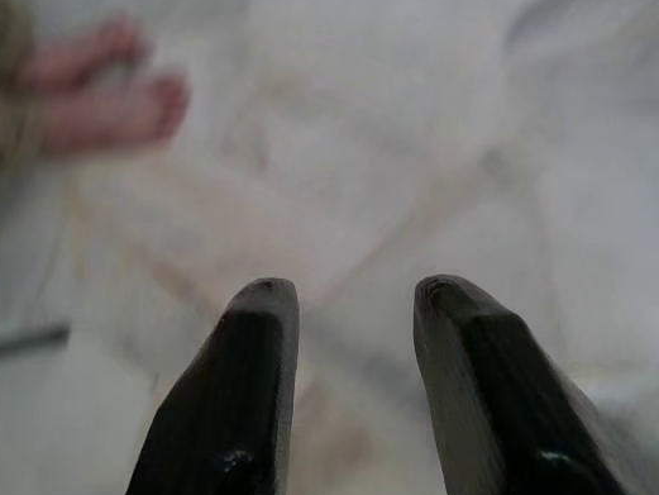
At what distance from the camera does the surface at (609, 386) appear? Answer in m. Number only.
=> 0.613
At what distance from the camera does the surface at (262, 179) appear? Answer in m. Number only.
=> 0.713
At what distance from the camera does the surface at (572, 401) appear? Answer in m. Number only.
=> 0.061
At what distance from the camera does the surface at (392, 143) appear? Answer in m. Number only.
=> 0.680
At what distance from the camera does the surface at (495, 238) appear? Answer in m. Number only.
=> 0.649
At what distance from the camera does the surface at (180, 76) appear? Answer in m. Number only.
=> 0.774
